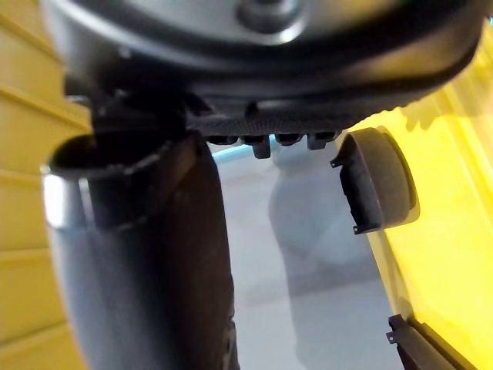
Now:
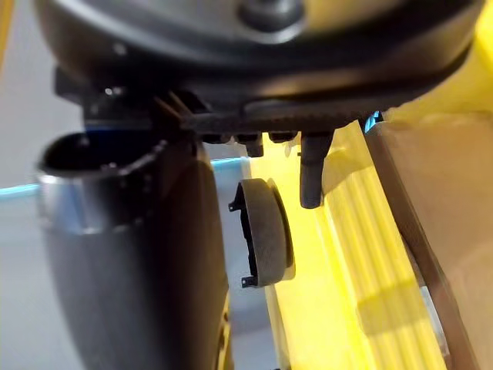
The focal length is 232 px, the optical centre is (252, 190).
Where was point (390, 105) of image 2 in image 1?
on the gripper
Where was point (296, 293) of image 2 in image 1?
[443, 238]
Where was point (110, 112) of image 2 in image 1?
on the gripper
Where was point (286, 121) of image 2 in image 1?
on the gripper
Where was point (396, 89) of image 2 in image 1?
on the gripper
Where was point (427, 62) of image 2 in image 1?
on the gripper
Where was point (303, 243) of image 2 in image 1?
[466, 179]
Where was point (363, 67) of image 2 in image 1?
on the gripper
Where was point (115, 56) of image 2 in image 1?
on the gripper
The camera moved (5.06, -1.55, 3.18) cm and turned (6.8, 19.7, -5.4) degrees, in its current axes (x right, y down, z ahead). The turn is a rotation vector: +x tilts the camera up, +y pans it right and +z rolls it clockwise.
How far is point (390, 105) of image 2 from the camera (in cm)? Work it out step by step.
Match in image 1: it moves with the camera, so can't triangulate
Depth ≈ 5.8 cm
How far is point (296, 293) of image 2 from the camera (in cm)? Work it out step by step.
Match in image 1: (443, 238)
Lens distortion: small
With the camera's turn undone = (443, 238) rotated by (-6.8, -19.7, 5.4) degrees = (334, 268)
Parallax in x = 334 - 296 = 38 px
Pixels from centre = 334 - 252 = 82 px
Depth = (focal length × move right - pixels from centre × move ahead) / parallax = (232 × 5.06 - 82 × 3.18) / 38 = (1173.92 - 260.76) / 38 = 913.16 / 38 = 24.0 cm
